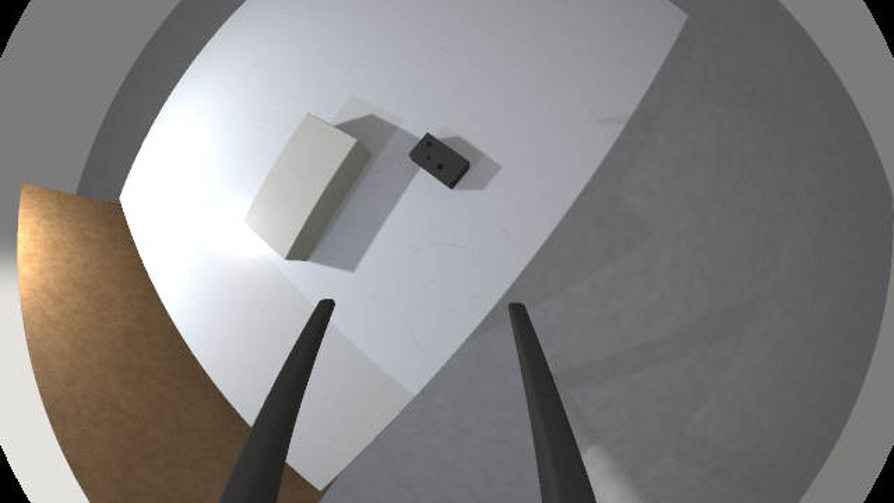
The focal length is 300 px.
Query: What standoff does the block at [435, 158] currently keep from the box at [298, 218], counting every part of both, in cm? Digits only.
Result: 5.1
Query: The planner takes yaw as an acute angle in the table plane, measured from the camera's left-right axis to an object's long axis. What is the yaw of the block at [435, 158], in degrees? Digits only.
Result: 39
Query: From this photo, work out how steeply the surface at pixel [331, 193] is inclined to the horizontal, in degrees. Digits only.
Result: 89
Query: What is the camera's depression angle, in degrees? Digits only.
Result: 83
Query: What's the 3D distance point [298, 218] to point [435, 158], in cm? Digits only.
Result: 16.6
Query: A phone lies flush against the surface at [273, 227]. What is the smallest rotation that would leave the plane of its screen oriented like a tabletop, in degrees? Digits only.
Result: 0
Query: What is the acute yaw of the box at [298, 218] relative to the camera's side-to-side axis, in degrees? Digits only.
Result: 57
